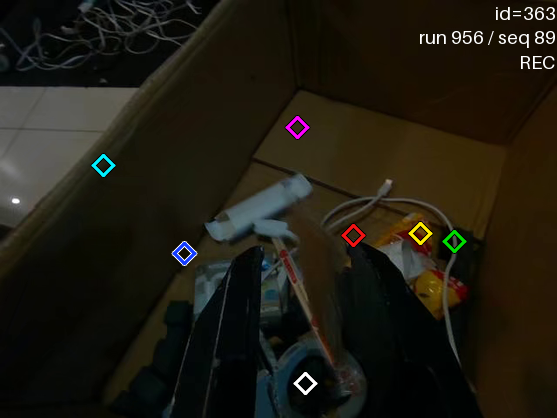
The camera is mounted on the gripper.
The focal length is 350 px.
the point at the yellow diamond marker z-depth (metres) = 0.313
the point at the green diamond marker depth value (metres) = 0.317
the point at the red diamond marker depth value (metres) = 0.366
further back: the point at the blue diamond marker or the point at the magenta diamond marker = point at the magenta diamond marker
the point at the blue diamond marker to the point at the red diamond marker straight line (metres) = 0.178
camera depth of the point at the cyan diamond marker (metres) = 0.239
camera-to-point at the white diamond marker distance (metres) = 0.250
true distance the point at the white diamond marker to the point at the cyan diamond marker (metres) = 0.206
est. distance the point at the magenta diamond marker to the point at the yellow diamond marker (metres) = 0.210
